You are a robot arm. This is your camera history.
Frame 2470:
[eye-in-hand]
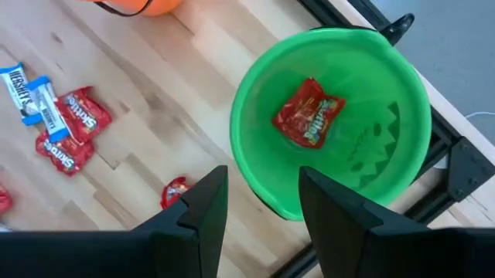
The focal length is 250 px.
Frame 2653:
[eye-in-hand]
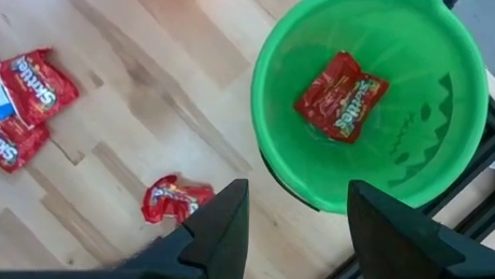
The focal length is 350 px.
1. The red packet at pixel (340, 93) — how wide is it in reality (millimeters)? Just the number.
65
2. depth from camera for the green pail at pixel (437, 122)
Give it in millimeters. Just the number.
288
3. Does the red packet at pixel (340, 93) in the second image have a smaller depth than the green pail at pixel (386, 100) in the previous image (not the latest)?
No
